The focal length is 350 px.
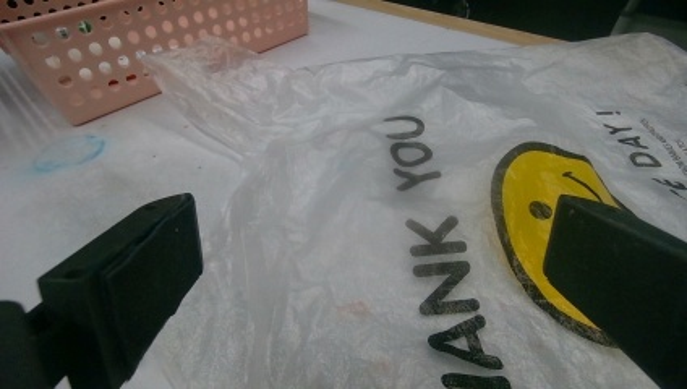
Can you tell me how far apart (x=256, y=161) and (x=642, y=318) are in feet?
0.705

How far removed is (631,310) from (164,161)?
0.859 ft

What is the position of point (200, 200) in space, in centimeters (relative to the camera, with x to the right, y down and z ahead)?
(-8.9, 0.4, 22.0)

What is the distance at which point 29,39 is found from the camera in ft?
0.787

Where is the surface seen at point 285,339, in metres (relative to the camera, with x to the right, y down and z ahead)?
(-0.025, 0.064, 0.154)

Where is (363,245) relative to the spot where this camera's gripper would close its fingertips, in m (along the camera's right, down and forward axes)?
(0.002, 0.021, 0.075)

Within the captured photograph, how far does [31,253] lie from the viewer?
194 millimetres

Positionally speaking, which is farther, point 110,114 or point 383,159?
point 110,114

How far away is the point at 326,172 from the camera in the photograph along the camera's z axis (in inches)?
8.93

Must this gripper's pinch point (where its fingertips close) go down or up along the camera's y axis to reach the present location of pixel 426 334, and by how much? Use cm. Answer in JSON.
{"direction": "down", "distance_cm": 5.5}

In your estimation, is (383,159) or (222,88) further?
(222,88)

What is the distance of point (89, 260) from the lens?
0.059 metres

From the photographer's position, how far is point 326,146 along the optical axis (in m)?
0.246

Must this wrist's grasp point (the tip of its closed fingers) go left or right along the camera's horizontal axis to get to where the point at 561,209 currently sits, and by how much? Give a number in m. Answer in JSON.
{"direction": "right", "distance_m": 0.043}

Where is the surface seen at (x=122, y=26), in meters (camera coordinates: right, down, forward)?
(-0.172, -0.131, 0.273)

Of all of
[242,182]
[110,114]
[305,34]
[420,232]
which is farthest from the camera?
[305,34]

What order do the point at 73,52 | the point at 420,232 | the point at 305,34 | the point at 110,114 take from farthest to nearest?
the point at 305,34, the point at 110,114, the point at 73,52, the point at 420,232

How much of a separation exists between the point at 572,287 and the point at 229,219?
0.173 m

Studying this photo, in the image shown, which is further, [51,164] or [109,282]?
[51,164]

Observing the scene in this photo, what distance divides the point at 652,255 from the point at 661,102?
0.865 feet

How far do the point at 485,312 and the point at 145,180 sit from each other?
0.221m

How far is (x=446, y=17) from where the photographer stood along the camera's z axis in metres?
0.498

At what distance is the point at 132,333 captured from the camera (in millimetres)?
63

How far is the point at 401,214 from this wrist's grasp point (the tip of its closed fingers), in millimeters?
91

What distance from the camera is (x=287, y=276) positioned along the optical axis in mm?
176

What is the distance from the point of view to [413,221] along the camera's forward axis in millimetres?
197

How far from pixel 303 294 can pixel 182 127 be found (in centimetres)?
18.6
